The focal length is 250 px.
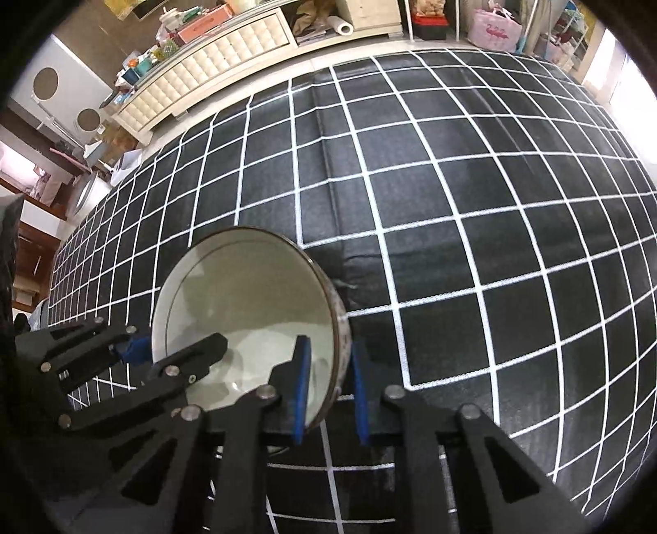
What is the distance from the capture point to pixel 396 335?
0.431ft

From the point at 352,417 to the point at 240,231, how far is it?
115 millimetres

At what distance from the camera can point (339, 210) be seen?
16.0 centimetres

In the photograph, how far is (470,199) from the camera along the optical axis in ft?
0.454

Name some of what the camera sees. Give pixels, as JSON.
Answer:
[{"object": "long cream cabinet", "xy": [213, 65]}]

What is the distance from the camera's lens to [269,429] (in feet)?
0.207

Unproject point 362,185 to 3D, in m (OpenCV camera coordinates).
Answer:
(0.023, -0.063, 0.160)

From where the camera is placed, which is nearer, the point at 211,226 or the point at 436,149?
the point at 436,149

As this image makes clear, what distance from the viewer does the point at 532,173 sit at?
129mm

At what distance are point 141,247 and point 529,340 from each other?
1.122 ft

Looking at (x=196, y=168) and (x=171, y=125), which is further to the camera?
(x=171, y=125)

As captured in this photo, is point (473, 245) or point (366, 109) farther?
point (366, 109)

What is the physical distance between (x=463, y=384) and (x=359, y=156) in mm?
165

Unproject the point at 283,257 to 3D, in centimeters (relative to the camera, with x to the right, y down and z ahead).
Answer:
(-2.0, -1.0, 11.3)

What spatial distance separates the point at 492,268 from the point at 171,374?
0.179 meters

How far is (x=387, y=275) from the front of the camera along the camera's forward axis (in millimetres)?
141

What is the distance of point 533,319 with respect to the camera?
0.110 m

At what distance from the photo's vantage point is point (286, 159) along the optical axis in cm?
18.5
